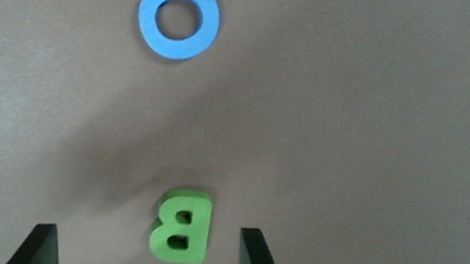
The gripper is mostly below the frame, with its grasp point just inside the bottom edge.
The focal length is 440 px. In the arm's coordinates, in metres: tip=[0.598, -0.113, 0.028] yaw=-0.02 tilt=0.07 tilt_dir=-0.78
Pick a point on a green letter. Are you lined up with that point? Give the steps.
Green letter: at (177, 239)
Spot straight below the gripper: (148, 224)
Error right in the image ~ 0.012 m
Error up in the image ~ -0.009 m
Image right, in the arm's axes = (cos(yaw), sin(yaw)) = (cos(-0.02), sin(-0.02)) = (1.000, -0.020)
Image up, in the arm's axes = (-sin(yaw), cos(yaw)) = (0.020, 1.000)
Move = error right * image right + error up * image up = 0.012 * (1.000, -0.020) + (-0.009) * (0.020, 1.000) = (0.012, -0.009) m
Target = tip + move = (0.598, -0.113) + (0.012, -0.009) = (0.610, -0.122) m
Length of the move = sqrt(0.012**2 + (-0.009)**2) = 0.015 m
Lined up (within 0.02 m)? 0.015 < 0.02, so yes
